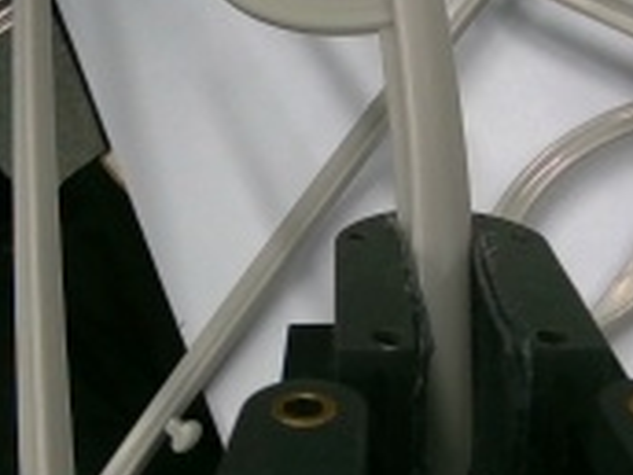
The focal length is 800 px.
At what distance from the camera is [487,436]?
0.284ft

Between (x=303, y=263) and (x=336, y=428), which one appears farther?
(x=303, y=263)

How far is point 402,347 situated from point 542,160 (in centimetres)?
17.8

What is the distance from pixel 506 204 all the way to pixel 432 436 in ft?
0.508

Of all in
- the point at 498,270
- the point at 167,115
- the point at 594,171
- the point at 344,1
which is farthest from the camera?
the point at 167,115

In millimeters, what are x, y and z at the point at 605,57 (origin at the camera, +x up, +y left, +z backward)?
(58, -93, -253)

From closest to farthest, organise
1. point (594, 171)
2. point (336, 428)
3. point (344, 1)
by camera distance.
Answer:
1. point (336, 428)
2. point (344, 1)
3. point (594, 171)

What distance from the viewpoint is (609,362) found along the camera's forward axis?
0.075m

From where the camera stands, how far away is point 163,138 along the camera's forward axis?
0.985ft

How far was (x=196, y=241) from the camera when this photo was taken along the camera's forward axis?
0.904ft

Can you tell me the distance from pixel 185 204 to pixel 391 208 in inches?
2.96

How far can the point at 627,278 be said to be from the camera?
219 mm

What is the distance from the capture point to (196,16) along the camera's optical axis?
1.054 ft

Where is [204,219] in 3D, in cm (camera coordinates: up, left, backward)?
(0.6, 3.8, -27.8)

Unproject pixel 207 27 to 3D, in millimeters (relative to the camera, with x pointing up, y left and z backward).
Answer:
(82, 42, -317)

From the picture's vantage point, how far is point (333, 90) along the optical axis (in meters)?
0.284

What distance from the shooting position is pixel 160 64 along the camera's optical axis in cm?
31.7

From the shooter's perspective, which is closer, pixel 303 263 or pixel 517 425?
pixel 517 425

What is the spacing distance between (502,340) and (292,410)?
0.074 ft

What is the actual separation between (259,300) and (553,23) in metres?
0.134

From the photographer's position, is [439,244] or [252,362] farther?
[252,362]

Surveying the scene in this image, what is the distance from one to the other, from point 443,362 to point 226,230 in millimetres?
184

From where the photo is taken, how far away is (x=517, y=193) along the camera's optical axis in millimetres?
240
